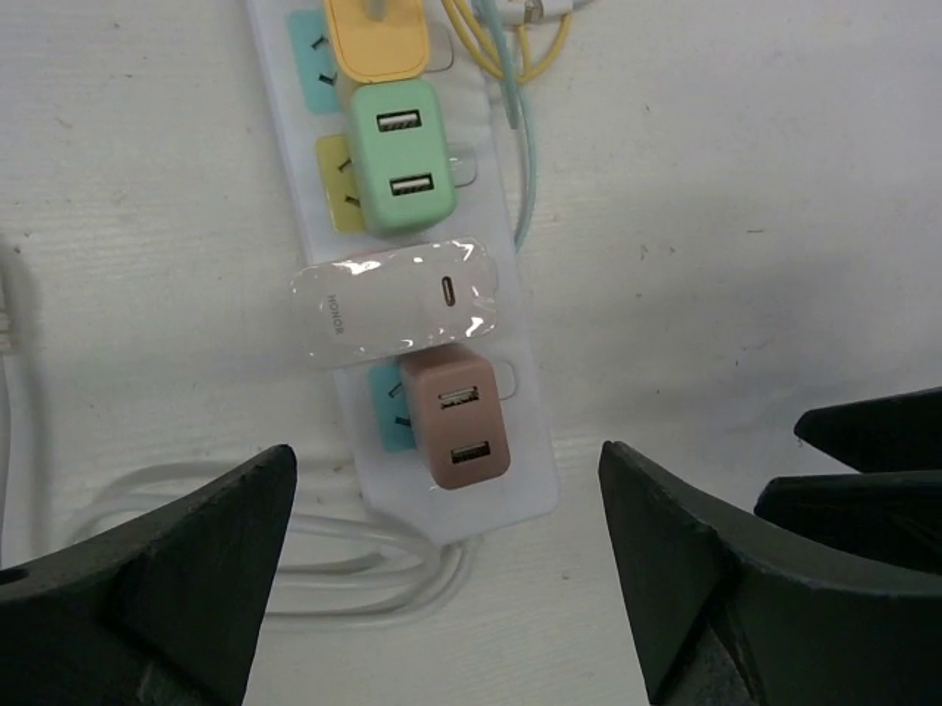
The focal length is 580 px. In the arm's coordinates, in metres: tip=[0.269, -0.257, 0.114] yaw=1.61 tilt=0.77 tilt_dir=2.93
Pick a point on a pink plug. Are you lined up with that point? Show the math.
Pink plug: at (457, 419)
Going straight down, the gripper lands at: (430, 427)
Gap right in the picture ≈ 0.009 m
Gap up in the picture ≈ 0.002 m
Picture right, in the arm's axes = (cos(yaw), sin(yaw)) = (cos(1.61), sin(1.61)) = (-0.039, 0.999)
Picture up, in the arm's axes = (-sin(yaw), cos(yaw)) = (-0.999, -0.039)
Move = gap right · picture right + gap up · picture up = 0.009 · (-0.039, 0.999) + 0.002 · (-0.999, -0.039) = (-0.002, 0.009) m
New position = tip + move = (0.269, -0.257) + (-0.002, 0.009) = (0.267, -0.248) m
Length of the move = √((-0.002)² + 0.009²) = 0.009 m
Lined up (within 0.02 m)? 0.009 < 0.02, so yes
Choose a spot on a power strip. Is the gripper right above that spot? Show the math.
Power strip: at (533, 478)
Going straight down, the gripper lands at: (430, 427)
Gap right in the picture ≈ 0.053 m
Gap up in the picture ≈ -0.036 m
Picture right, in the arm's axes = (cos(yaw), sin(yaw)) = (cos(1.61), sin(1.61)) = (-0.039, 0.999)
Picture up, in the arm's axes = (-sin(yaw), cos(yaw)) = (-0.999, -0.039)
Move = gap right · picture right + gap up · picture up = 0.053 · (-0.039, 0.999) + (-0.036) · (-0.999, -0.039) = (0.034, 0.054) m
New position = tip + move = (0.269, -0.257) + (0.034, 0.054) = (0.303, -0.203) m
Length of the move = √(0.034² + 0.054²) = 0.064 m
Lined up (within 0.02 m)? 0.064 ≥ 0.02, so no
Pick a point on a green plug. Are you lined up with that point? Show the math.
Green plug: at (398, 155)
Going straight down, the gripper lands at: (430, 427)
Gap right in the picture ≈ -0.008 m
Gap up in the picture ≈ 0.084 m
Picture right, in the arm's axes = (cos(yaw), sin(yaw)) = (cos(1.61), sin(1.61)) = (-0.039, 0.999)
Picture up, in the arm's axes = (-sin(yaw), cos(yaw)) = (-0.999, -0.039)
Move = gap right · picture right + gap up · picture up = -0.008 · (-0.039, 0.999) + 0.084 · (-0.999, -0.039) = (-0.084, -0.011) m
New position = tip + move = (0.269, -0.257) + (-0.084, -0.011) = (0.185, -0.268) m
Length of the move = √((-0.084)² + (-0.011)²) = 0.085 m
Lined up (within 0.02 m)? 0.085 ≥ 0.02, so no
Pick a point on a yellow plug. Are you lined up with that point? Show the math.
Yellow plug: at (376, 37)
Going straight down, the gripper lands at: (430, 427)
Gap right in the picture ≈ -0.014 m
Gap up in the picture ≈ 0.121 m
Picture right, in the arm's axes = (cos(yaw), sin(yaw)) = (cos(1.61), sin(1.61)) = (-0.039, 0.999)
Picture up, in the arm's axes = (-sin(yaw), cos(yaw)) = (-0.999, -0.039)
Move = gap right · picture right + gap up · picture up = -0.014 · (-0.039, 0.999) + 0.121 · (-0.999, -0.039) = (-0.120, -0.019) m
New position = tip + move = (0.269, -0.257) + (-0.120, -0.019) = (0.149, -0.276) m
Length of the move = √((-0.120)² + (-0.019)²) = 0.121 m
Lined up (within 0.02 m)? 0.121 ≥ 0.02, so no
